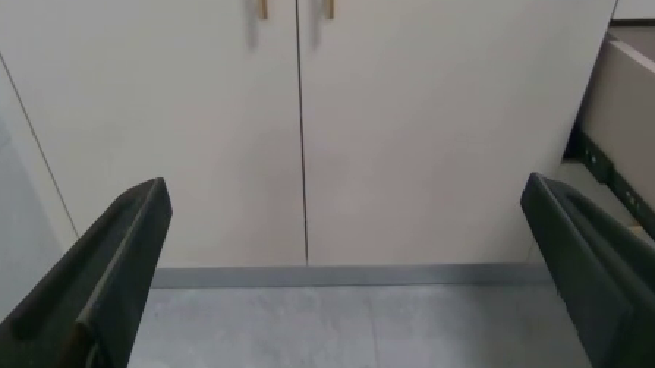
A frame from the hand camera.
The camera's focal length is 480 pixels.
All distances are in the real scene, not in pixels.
> The spot at pixel (142,145) is how far from the spot at pixel (239,101)?
The distance is about 16.9 cm.
> Camera-to-spot at pixel (221,299) range?
Roughly 95.1 cm from the viewpoint.
> Looking at this photo, what's the depth of the spot at pixel (73,219)?
79.4 cm from the camera.
> What's the z-distance of the spot at pixel (142,145) from the camera?
Estimated at 71.7 cm.
> What's the camera depth reading for the spot at pixel (447,68)?
The camera is 66.4 cm from the spot at pixel (447,68).
> Which would the camera see as farther away: the spot at pixel (239,101) or the spot at pixel (645,226)?
The spot at pixel (239,101), by depth.
> What's the camera's distance to the spot at pixel (239,87)?
Somewhere near 67.0 cm.
> Find the distance between the spot at pixel (645,226) and the spot at pixel (221,299).
Approximately 73.1 cm.
